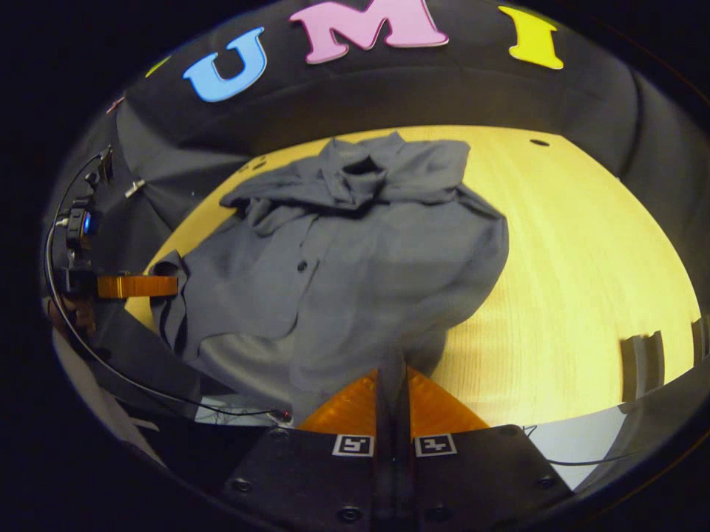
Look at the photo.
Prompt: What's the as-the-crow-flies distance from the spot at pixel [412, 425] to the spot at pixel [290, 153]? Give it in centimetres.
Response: 84.2 cm.

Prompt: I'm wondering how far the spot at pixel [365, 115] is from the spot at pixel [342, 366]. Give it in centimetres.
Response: 74.4 cm.

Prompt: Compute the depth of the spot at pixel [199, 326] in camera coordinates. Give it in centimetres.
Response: 25.4 cm.

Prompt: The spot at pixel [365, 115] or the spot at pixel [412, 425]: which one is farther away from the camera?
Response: The spot at pixel [365, 115].

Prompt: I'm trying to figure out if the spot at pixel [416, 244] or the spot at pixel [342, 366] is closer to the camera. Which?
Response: The spot at pixel [342, 366].

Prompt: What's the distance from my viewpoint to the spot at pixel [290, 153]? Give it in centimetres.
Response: 70.2 cm.

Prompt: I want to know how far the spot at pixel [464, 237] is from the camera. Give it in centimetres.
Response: 24.1 cm.

